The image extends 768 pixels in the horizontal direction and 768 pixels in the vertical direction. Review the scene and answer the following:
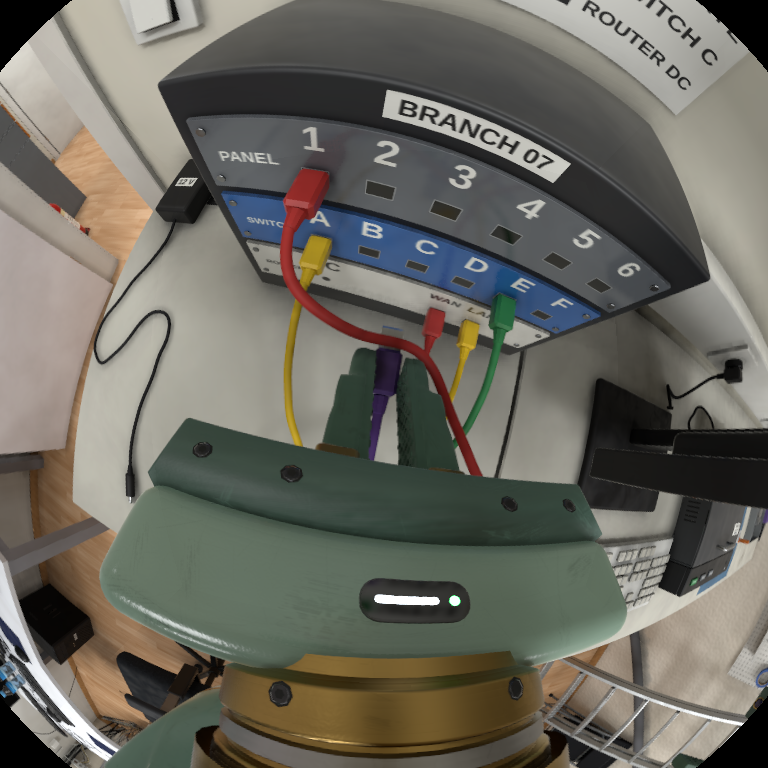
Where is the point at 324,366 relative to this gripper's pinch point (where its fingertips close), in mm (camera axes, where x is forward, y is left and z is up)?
(131, 59, 10)

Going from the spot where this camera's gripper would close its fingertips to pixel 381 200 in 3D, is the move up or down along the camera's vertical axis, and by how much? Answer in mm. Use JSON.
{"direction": "up", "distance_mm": 82}

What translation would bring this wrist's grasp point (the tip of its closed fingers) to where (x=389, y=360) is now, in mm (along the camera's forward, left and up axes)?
(-1, -1, 5)

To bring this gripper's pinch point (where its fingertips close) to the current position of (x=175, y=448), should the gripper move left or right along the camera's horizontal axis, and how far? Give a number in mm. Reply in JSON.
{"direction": "left", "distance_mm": 47}

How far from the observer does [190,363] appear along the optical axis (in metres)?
0.265

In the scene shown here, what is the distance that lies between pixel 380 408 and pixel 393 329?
0.138 ft

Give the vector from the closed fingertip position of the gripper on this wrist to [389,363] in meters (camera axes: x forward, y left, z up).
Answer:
(-0.001, -0.001, 0.003)

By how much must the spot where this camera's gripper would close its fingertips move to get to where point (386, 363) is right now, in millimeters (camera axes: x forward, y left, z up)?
(-1, 0, 3)

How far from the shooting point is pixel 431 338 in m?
0.236

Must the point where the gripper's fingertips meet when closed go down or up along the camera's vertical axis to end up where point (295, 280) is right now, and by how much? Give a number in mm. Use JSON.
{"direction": "up", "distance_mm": 36}

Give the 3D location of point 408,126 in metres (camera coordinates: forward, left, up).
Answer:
(0.081, -0.009, 0.095)

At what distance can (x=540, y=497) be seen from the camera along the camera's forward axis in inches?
2.62

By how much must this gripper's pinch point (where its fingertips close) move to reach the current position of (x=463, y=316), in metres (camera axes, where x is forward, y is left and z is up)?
(0.086, -0.065, 0.049)

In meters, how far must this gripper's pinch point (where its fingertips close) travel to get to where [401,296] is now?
0.104

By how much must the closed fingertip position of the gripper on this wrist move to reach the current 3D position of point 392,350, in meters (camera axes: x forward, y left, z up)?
(0.001, -0.003, 0.010)

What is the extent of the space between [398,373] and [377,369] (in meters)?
0.011

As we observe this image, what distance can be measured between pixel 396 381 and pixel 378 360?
1.4 cm

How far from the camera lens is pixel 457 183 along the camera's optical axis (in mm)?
102

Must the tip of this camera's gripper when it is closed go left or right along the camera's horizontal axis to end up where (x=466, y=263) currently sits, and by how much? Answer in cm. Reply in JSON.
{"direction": "right", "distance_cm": 4.7}

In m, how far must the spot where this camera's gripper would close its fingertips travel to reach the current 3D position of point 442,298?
0.097
